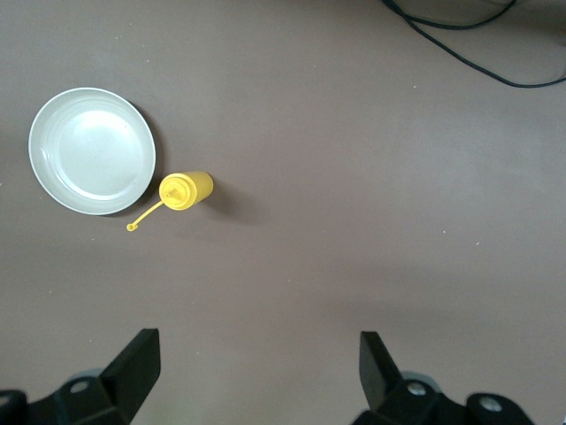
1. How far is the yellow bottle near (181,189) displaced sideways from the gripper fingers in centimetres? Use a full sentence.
To be in line with the yellow bottle near (181,189), the fingertips should slide 11.5 centimeters left.
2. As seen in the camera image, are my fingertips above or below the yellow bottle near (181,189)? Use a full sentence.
The fingertips appear below the yellow bottle near (181,189) in the camera image.
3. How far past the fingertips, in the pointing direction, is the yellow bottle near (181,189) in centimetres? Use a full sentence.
The axial distance from the jaws to the yellow bottle near (181,189) is 26.9 centimeters.
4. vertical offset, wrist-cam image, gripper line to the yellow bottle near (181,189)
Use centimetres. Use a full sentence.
In the gripper's frame, the yellow bottle near (181,189) sits relative to its pointing line, up or down, at 5.9 centimeters up.
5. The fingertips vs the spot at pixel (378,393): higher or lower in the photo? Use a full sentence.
The fingertips are higher in the photo.
